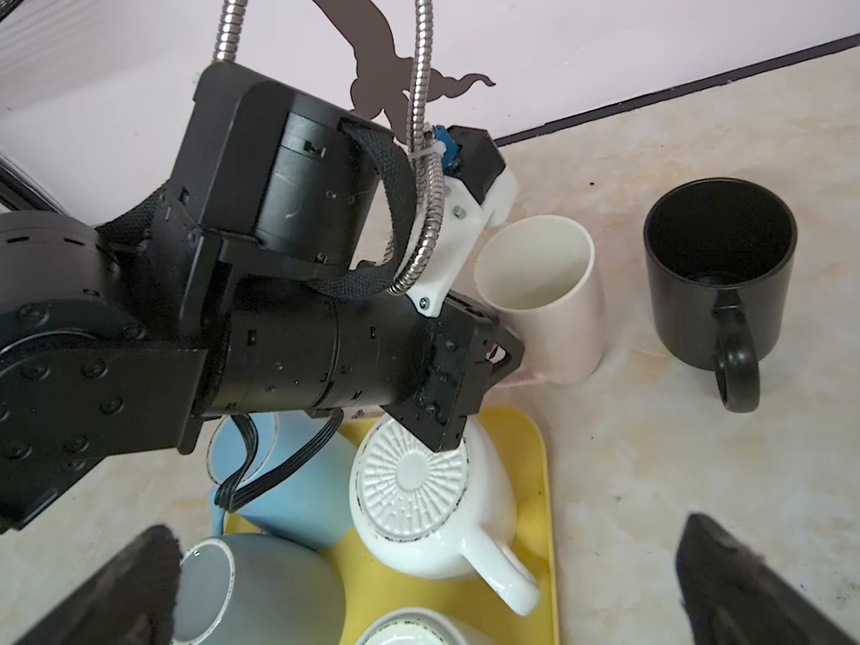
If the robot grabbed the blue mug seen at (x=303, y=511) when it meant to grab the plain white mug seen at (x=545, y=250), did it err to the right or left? Left.
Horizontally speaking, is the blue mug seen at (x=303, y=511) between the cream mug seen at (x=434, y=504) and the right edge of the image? No.
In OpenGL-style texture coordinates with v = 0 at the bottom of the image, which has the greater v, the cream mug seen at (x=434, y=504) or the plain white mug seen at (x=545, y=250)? The plain white mug.
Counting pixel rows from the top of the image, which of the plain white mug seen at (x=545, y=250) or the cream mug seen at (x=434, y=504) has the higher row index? The cream mug.
